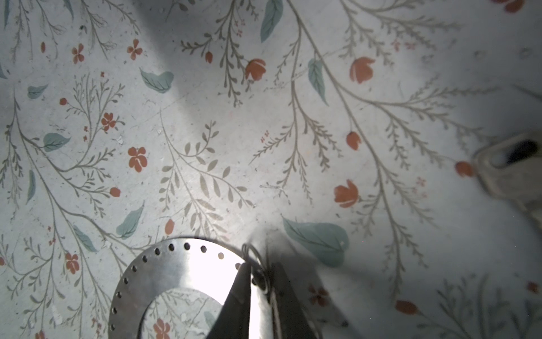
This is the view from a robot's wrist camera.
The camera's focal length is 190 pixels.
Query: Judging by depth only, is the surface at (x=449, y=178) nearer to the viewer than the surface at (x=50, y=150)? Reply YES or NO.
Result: YES
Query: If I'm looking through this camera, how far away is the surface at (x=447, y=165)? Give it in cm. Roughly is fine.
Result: about 8 cm
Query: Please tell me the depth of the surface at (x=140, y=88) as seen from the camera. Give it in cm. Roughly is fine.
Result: about 13 cm
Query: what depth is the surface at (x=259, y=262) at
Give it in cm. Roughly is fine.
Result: about 10 cm
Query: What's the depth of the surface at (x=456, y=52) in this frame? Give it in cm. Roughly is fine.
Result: about 8 cm
